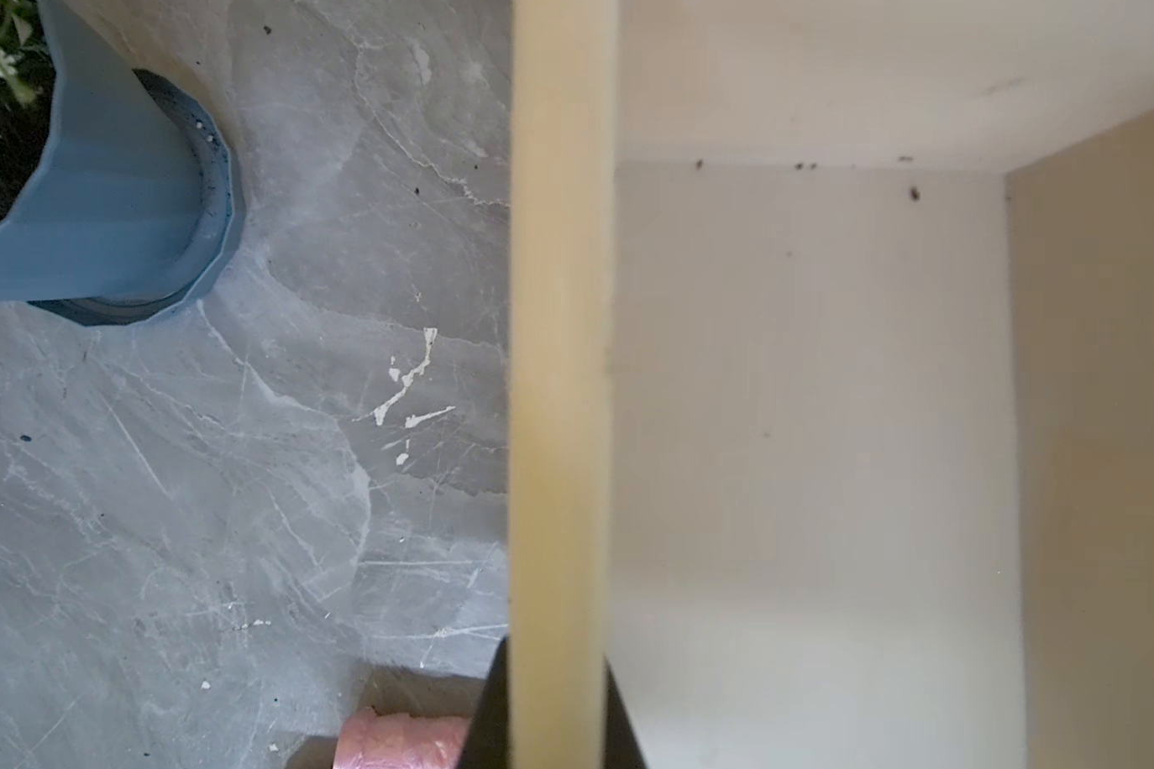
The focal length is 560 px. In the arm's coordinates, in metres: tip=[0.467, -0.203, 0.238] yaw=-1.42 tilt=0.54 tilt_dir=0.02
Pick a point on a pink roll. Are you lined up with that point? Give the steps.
Pink roll: at (396, 755)
Where the gripper would land: (539, 669)
Gap right in the image ≈ -0.057 m
Gap up in the image ≈ -0.129 m
Image right, in the arm's axes = (cos(yaw), sin(yaw)) = (cos(-1.42), sin(-1.42)) = (0.150, -0.989)
Image up, in the arm's axes = (-sin(yaw), cos(yaw)) = (0.989, 0.150)
Move = gap right × image right + gap up × image up = -0.057 × (0.150, -0.989) + (-0.129) × (0.989, 0.150) = (-0.136, 0.037) m
New position = tip + move = (0.467, -0.203) + (-0.136, 0.037) = (0.331, -0.166) m
Distance to move = √((-0.136)² + 0.037²) = 0.141 m
Lined up (within 0.02 m)? 0.141 ≥ 0.02, so no
